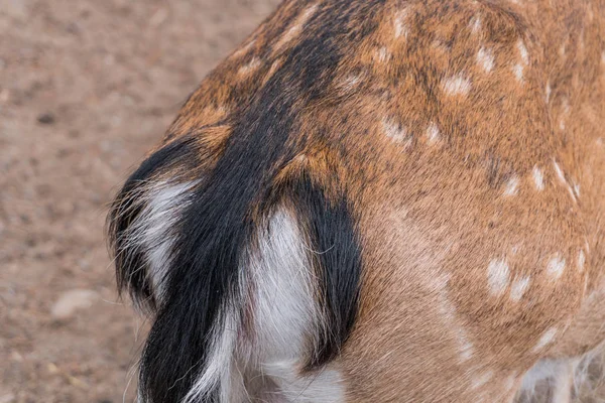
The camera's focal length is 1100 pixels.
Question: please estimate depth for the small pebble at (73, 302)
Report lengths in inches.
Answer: Around 48.6 inches.

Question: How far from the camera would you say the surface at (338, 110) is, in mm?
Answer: Somewhere near 833 millimetres.

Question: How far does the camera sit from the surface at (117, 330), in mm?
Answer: The depth is 1218 millimetres.

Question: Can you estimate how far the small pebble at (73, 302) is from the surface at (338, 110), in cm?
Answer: approx 52.4 centimetres

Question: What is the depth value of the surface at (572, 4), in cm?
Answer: 99.3 centimetres from the camera.

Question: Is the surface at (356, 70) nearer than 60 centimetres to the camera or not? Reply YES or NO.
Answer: NO

